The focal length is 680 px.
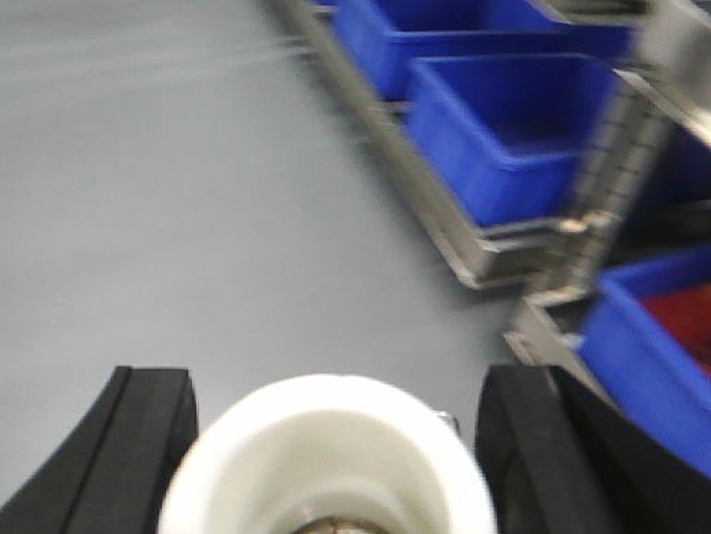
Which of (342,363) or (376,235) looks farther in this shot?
(376,235)

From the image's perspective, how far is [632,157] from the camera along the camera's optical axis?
1005 mm

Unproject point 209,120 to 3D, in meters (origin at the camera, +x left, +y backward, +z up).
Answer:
(0.434, -1.986, 0.437)

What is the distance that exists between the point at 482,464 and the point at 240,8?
8.495 ft

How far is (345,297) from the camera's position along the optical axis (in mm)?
1545

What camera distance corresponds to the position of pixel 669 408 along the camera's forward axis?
0.990m

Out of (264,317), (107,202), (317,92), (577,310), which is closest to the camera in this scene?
(577,310)

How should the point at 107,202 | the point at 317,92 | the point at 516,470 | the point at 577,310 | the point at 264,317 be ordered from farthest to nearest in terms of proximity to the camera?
the point at 317,92
the point at 107,202
the point at 264,317
the point at 577,310
the point at 516,470

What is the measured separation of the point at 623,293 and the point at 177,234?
104.5cm

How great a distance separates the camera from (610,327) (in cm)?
108.9

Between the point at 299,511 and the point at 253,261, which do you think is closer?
the point at 299,511

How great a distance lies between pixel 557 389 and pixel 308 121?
1.953m

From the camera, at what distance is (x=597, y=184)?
1076 millimetres

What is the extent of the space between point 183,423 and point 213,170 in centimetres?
177.0

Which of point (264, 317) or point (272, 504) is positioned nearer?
point (272, 504)

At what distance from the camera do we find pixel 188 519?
9.9 centimetres

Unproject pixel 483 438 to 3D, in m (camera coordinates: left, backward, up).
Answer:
(-0.023, -0.125, -0.031)

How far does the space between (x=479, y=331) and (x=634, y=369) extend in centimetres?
47.4

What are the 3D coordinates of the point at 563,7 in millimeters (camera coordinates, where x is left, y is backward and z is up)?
(-301, -979, 377)

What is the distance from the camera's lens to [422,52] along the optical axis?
57.13 inches

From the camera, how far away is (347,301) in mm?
1540

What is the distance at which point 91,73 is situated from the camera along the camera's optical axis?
2.131 metres

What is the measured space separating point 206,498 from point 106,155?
1.899m
